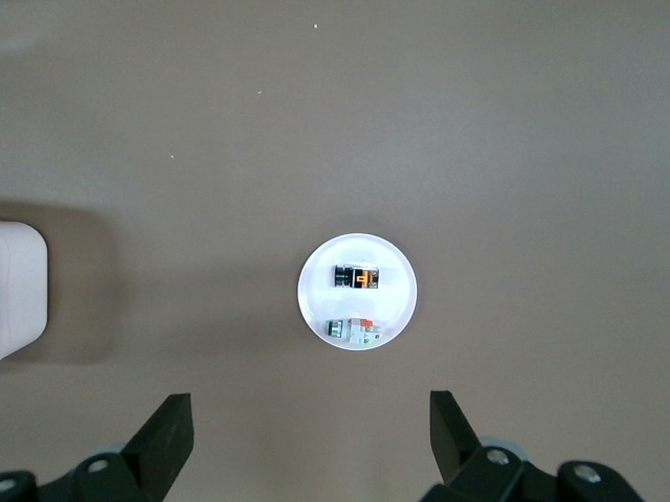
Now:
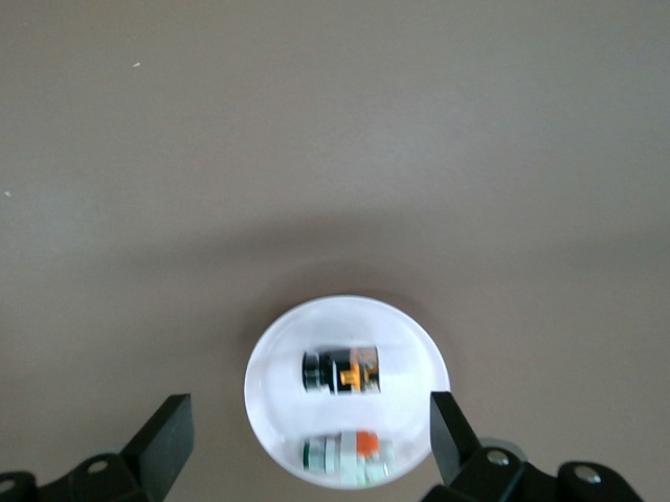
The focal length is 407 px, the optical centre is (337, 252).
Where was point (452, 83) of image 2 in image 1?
[433, 122]
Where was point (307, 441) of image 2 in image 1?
[330, 322]
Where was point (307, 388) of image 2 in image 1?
[336, 284]
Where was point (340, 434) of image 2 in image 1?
[351, 319]
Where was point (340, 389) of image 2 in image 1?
[355, 286]
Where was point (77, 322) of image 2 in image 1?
[200, 237]
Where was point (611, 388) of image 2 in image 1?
[510, 305]
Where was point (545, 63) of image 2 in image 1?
[484, 117]
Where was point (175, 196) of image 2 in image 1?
[270, 168]
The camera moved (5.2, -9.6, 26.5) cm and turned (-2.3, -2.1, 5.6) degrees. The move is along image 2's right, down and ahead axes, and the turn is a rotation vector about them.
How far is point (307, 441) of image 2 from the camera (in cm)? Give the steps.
Same point in image 1: (330, 322)
Lens distortion: small
Without the rotation = (330, 322) rotated by (2.3, 2.1, -5.6) degrees = (351, 305)
Disparity in y = 305 - 441 = -136 px
Pixels from centre = 305 - 252 = 53 px
Depth = (focal length * move down - pixels from centre * move ahead) / disparity = (407 * (-9.6) - 53 * 26.5) / (-136) = (-3907.2 - 1404.5) / (-136) = -5311.7 / (-136) = 39.1 cm
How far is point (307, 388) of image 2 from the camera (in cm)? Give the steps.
Same point in image 1: (336, 284)
Lens distortion: small
Without the rotation = (336, 284) rotated by (2.3, 2.1, -5.6) degrees = (353, 267)
Disparity in y = 267 - 388 = -121 px
Pixels from centre = 267 - 252 = 15 px
Depth = (focal length * move down - pixels from centre * move ahead) / disparity = (407 * (-9.6) - 15 * 26.5) / (-121) = (-3907.2 - 397.5) / (-121) = -4304.7 / (-121) = 35.6 cm
